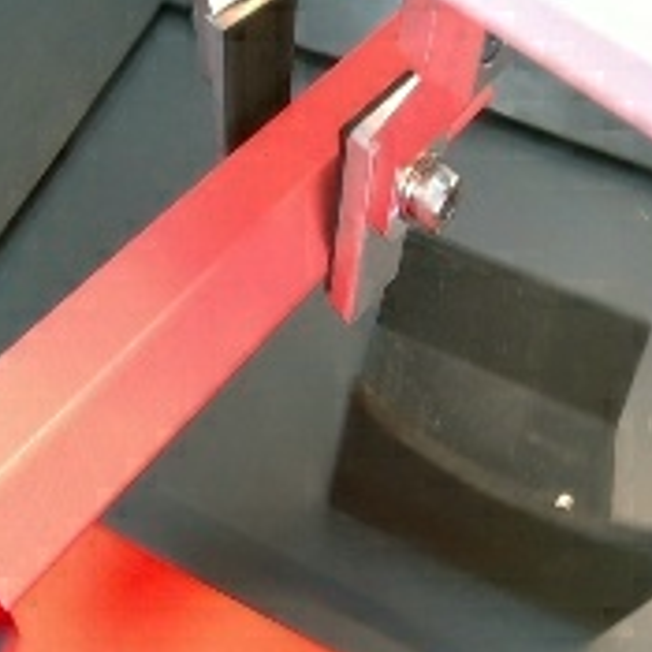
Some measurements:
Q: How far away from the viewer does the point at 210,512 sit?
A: 25.7 cm.
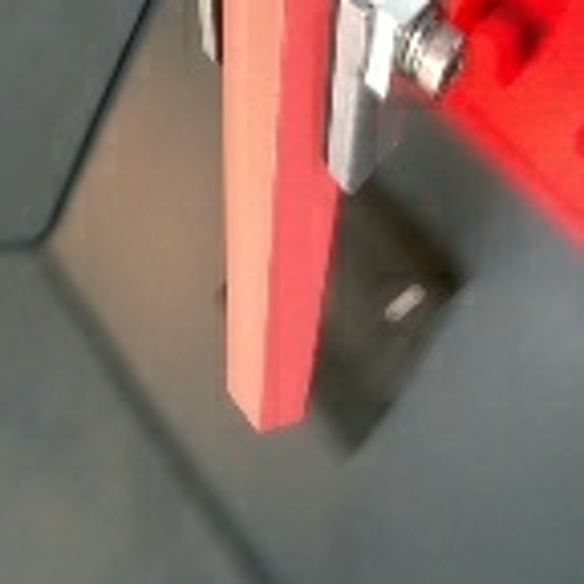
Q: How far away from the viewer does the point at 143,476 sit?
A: 49.1 cm.
